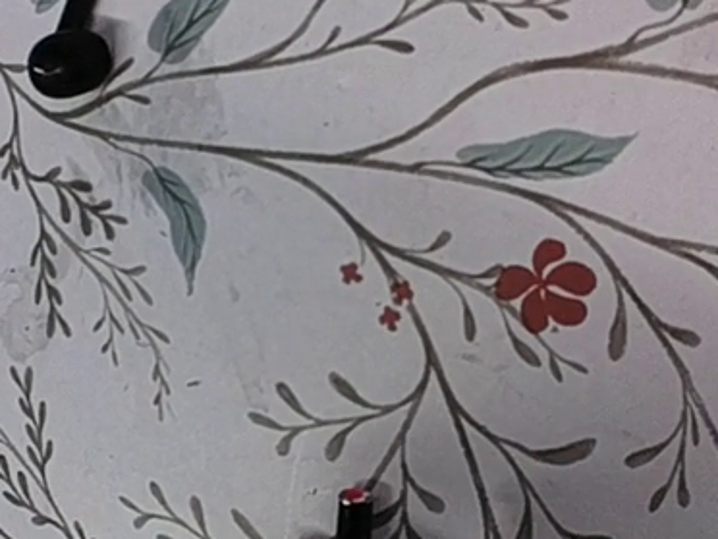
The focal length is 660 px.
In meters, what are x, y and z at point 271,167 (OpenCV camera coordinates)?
(-0.016, -0.019, 0.121)

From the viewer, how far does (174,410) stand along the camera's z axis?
0.422 feet

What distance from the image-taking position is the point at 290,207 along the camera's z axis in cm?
12.0

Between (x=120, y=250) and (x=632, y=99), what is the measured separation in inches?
4.08

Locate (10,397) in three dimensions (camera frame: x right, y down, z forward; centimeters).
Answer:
(-8.6, 3.2, 14.6)

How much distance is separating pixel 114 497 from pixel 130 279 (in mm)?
50

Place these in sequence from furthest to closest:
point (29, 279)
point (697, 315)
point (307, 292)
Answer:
point (29, 279) → point (307, 292) → point (697, 315)

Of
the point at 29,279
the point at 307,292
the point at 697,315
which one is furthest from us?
the point at 29,279

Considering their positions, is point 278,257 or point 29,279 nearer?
point 278,257

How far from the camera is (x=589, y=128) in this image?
102 mm

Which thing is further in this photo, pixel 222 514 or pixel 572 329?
pixel 222 514

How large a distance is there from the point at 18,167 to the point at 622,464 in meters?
0.145

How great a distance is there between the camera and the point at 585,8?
101mm

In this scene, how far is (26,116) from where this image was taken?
143 mm

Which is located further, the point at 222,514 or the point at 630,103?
the point at 222,514

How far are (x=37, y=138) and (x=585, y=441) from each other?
13.4 centimetres

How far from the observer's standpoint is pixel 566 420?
4.07 inches

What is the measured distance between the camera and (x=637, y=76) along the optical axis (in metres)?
0.099

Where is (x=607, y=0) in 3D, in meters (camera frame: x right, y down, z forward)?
(0.042, -0.045, 0.100)

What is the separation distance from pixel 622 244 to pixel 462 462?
45mm

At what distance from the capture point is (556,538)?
0.103 m

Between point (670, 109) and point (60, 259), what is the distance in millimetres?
128

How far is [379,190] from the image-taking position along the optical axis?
114 millimetres
